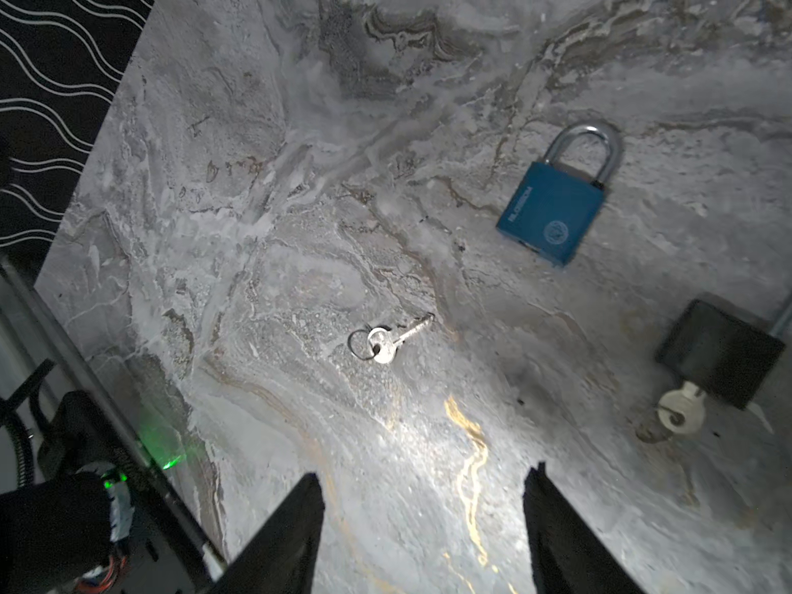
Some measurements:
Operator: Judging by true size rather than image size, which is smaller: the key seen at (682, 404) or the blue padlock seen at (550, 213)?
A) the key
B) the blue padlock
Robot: A
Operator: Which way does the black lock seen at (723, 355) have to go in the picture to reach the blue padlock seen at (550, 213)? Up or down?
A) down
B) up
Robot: B
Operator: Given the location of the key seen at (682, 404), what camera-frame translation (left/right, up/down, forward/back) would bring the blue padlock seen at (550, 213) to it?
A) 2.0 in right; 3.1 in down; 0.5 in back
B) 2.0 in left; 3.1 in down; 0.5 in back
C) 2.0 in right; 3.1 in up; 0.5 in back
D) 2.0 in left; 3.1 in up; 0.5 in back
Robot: A
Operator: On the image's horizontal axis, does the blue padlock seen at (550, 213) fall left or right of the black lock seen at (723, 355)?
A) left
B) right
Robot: A
